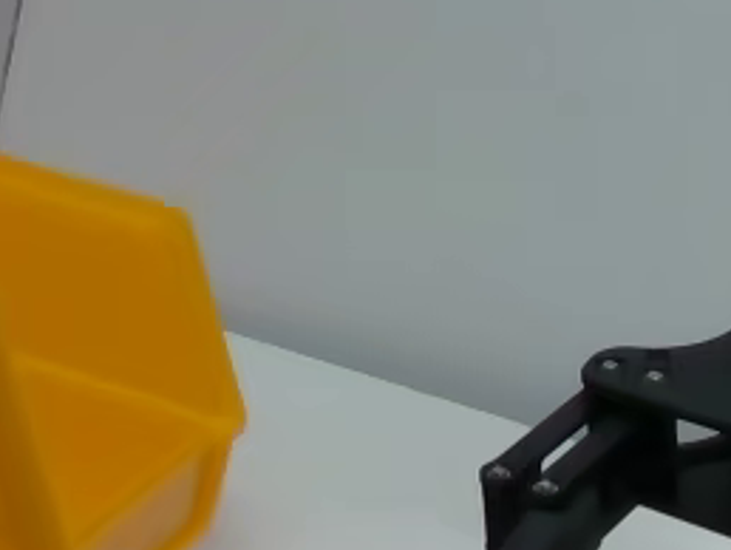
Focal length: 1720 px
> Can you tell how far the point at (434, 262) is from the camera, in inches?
About 33.5 inches.
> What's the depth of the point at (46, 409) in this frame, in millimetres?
Its depth is about 541 millimetres.
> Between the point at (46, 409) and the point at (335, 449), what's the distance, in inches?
8.1 inches
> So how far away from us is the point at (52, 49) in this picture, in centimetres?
86.7 centimetres, roughly.
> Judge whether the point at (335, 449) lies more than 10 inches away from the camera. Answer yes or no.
yes
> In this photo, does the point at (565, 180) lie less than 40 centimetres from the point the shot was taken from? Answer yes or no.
no
